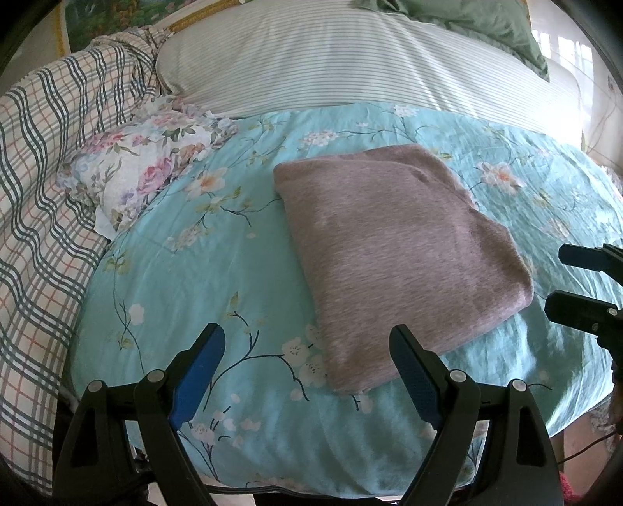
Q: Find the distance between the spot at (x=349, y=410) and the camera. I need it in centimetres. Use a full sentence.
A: Measured from the camera, the spot at (x=349, y=410) is 16.3 cm away.
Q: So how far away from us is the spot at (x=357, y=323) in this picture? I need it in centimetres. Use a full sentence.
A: In camera coordinates, the spot at (x=357, y=323) has a depth of 18.1 cm.
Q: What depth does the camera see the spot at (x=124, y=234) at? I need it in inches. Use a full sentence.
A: The depth of the spot at (x=124, y=234) is 14.7 in.
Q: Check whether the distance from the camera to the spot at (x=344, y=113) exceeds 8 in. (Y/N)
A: Y
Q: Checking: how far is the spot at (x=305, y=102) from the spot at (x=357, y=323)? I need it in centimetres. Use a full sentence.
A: Between the spot at (x=305, y=102) and the spot at (x=357, y=323), the distance is 60.6 cm.
